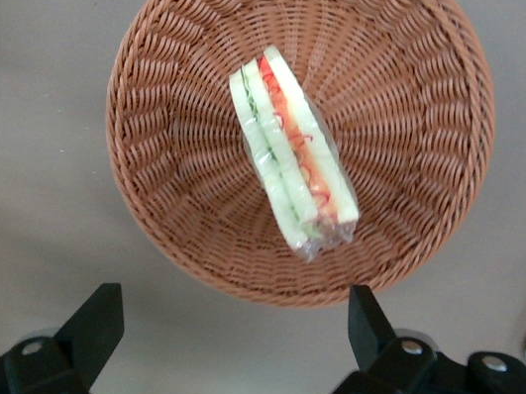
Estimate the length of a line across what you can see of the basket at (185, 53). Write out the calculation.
True size ≈ 28.8 cm
Edges: (106, 116), (492, 116)
Size in the image = 492 - 106 = 386 px
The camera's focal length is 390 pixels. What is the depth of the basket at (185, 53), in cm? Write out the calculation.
Depth = focal length * true size / size in the image = 390 * 28.8 / 386 = 29.1 cm
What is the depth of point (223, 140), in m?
0.34
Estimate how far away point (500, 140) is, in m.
0.33
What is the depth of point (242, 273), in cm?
34.3
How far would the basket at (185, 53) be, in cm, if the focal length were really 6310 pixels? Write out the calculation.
Depth = focal length * true size / size in the image = 6310 * 28.8 / 386 = 470.8 cm
